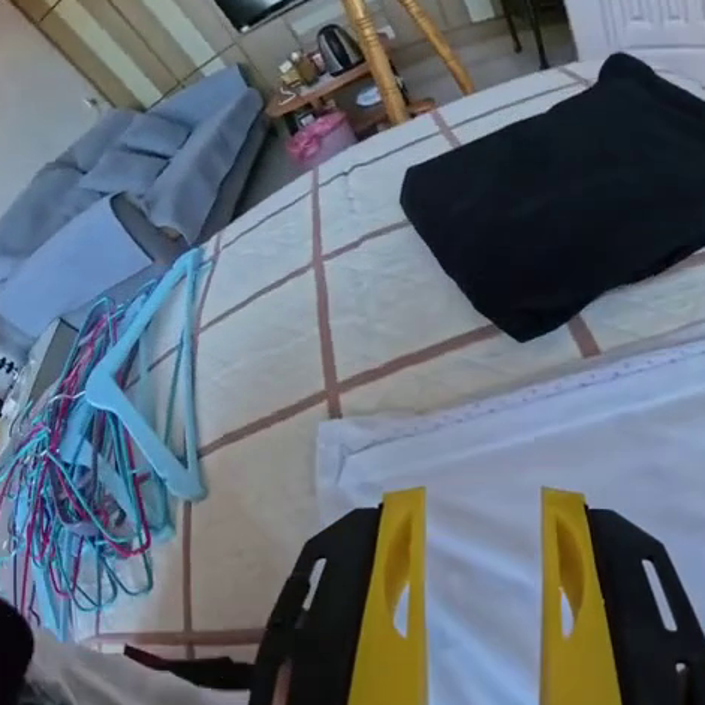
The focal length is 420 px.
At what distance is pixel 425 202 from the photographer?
384 millimetres

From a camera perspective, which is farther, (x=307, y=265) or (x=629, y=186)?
(x=307, y=265)

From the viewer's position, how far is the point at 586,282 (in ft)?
0.83

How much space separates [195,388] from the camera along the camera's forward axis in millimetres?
480

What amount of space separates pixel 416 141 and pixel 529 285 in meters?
0.35

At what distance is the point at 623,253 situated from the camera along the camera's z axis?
250 mm

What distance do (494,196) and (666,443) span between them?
23.6cm

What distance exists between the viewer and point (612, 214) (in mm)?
267

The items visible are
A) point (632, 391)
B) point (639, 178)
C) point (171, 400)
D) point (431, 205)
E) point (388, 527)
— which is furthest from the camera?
point (171, 400)

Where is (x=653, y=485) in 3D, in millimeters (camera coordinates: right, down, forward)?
(160, 63, 177)

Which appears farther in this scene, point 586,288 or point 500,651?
point 586,288

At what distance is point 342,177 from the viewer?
1.906 ft

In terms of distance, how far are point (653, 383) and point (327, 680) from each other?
0.24m

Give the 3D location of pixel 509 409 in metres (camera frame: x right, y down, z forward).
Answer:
(0.099, 0.033, 0.253)

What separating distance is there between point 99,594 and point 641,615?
1.734 feet

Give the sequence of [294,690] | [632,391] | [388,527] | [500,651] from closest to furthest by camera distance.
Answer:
1. [294,690]
2. [388,527]
3. [500,651]
4. [632,391]

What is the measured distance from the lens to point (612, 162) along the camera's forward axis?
29.0 cm

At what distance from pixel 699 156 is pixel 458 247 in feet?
0.71

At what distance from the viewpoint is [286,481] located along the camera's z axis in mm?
325

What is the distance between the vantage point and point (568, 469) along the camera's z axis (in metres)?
0.21

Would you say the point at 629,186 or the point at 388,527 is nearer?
the point at 388,527

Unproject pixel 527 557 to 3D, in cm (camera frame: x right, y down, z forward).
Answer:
(9.3, 10.8, 19.3)

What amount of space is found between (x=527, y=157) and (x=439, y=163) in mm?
88
